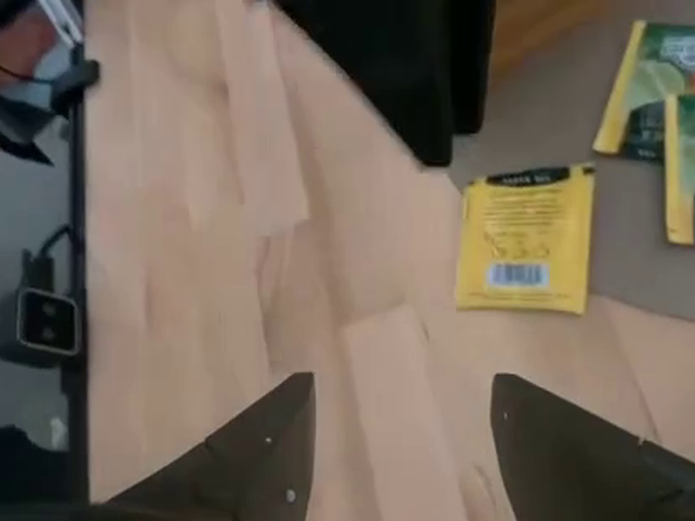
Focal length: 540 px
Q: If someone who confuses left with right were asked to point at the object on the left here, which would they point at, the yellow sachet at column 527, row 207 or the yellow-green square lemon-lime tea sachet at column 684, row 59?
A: The yellow-green square lemon-lime tea sachet
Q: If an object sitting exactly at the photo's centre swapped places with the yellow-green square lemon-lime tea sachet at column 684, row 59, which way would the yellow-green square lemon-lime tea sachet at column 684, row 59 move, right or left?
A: Left
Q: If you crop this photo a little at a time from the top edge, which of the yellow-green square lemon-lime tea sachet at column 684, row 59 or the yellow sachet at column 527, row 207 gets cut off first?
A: The yellow-green square lemon-lime tea sachet
